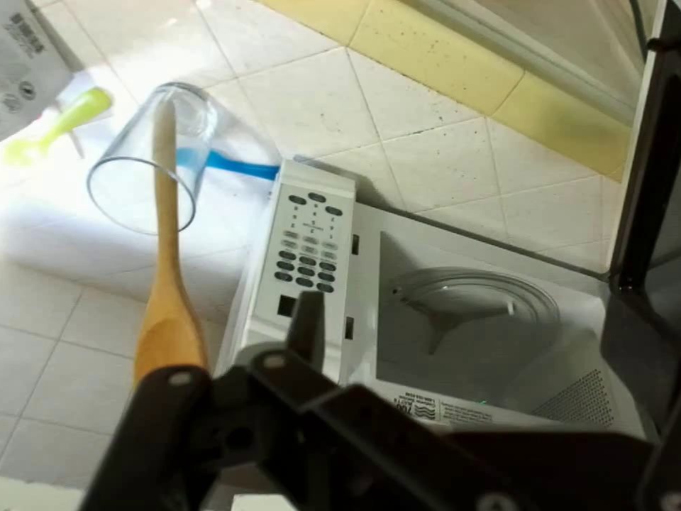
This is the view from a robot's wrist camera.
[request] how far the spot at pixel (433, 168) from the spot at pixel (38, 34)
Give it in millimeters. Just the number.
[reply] 384
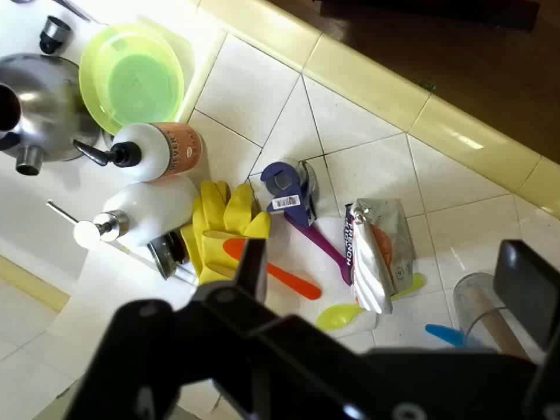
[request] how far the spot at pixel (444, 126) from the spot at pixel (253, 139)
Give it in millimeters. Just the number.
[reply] 243
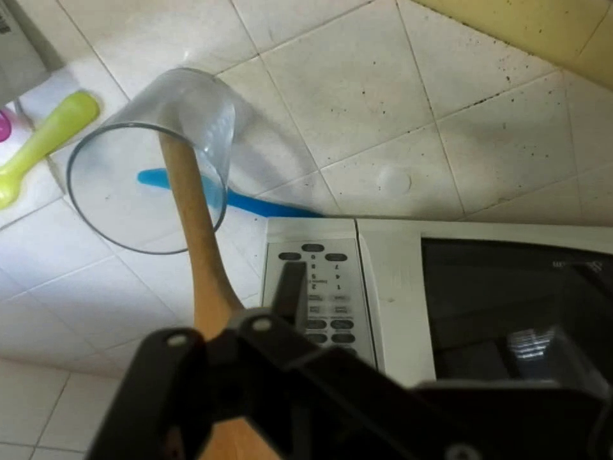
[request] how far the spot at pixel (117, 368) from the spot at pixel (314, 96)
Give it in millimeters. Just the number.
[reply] 412
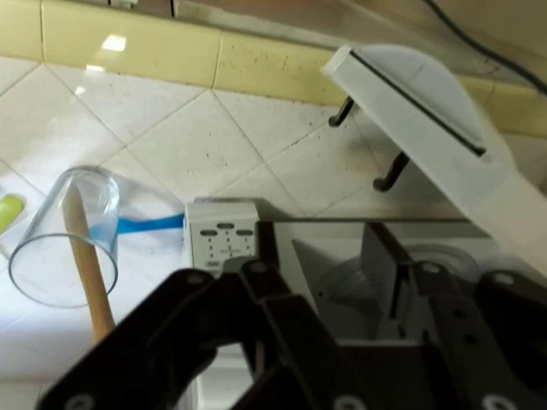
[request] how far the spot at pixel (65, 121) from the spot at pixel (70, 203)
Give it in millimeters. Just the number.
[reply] 88
